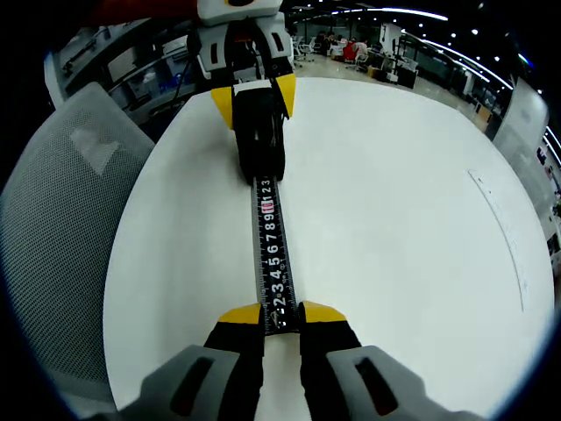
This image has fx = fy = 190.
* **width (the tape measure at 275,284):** 2 cm.
